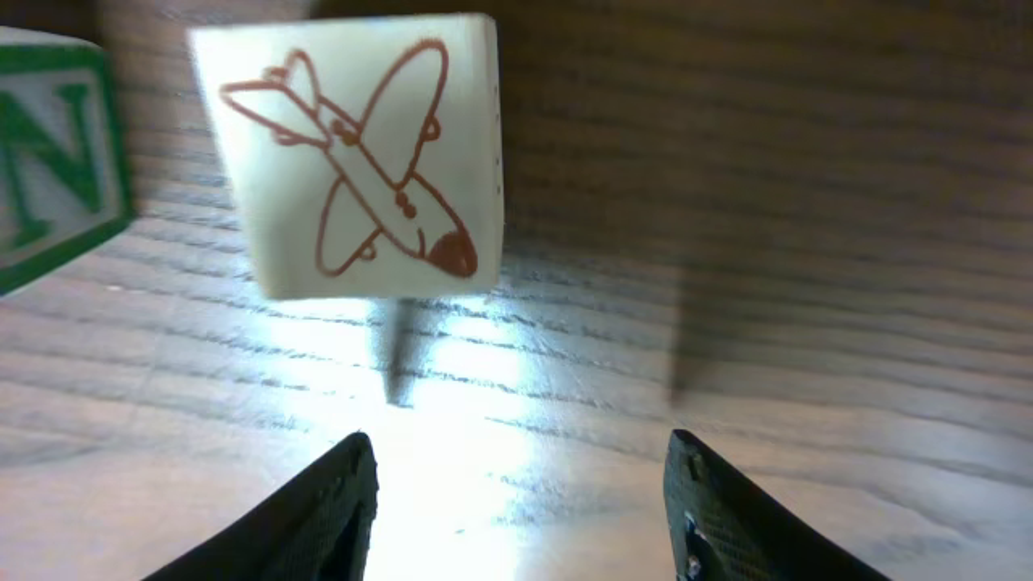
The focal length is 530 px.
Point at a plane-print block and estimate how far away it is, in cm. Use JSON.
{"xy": [352, 102], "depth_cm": 5.3}
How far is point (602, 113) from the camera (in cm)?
8.2
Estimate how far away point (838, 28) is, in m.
0.077
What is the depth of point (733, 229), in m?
0.090
